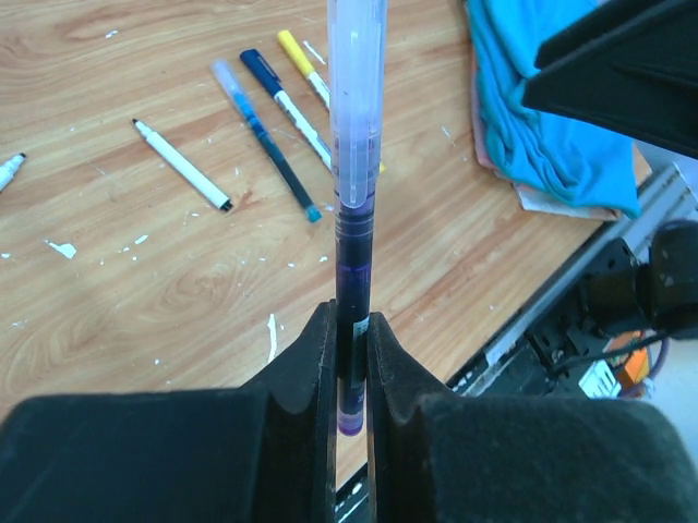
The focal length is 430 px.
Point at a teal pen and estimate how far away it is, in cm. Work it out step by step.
Location: (221, 70)
Opposite edges: (215, 60), (315, 222)
Size in pixels = sqrt((315 - 215)^2 + (222 - 60)^2) = 190 px
Real size: about 14.3 cm
Distance = focal length * real size / size in pixels = 430 * 14.3 / 190 = 32.4 cm
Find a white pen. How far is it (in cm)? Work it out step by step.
Location: (172, 157)
Opposite edges: (133, 120), (230, 209)
Size in pixels = sqrt((230 - 133)^2 + (209 - 120)^2) = 132 px
Real size: about 8.6 cm
Distance = focal length * real size / size in pixels = 430 * 8.6 / 132 = 28.0 cm
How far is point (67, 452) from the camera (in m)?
0.032
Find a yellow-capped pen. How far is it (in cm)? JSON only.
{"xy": [297, 55], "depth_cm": 35.0}
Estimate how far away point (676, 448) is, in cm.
3.2
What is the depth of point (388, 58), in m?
0.406
